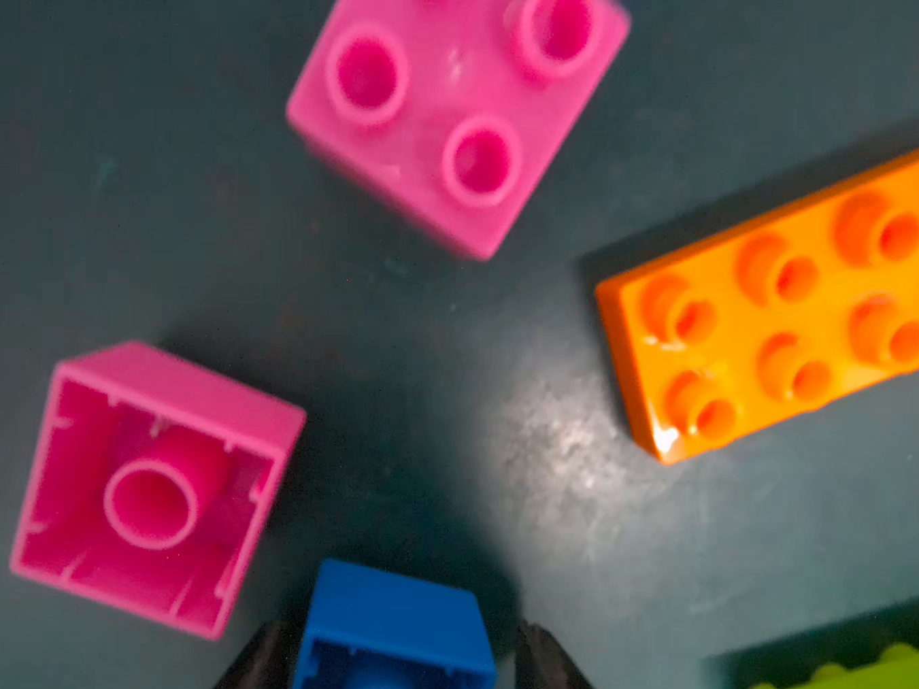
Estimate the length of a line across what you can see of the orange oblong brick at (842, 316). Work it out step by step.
True size ≈ 3.3 cm
Endpoints: (797, 200), (869, 385)
Size in the image = √((869 − 797)² + (385 − 200)²) = 199 px
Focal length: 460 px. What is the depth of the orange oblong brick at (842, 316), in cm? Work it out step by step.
Depth = focal length × true size / size in the image = 460 × 3.3 / 199 = 7.6 cm
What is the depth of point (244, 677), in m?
0.075
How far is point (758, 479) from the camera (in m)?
0.089
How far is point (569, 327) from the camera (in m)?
0.081
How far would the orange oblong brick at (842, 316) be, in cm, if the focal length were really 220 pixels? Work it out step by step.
Depth = focal length × true size / size in the image = 220 × 3.3 / 199 = 3.6 cm
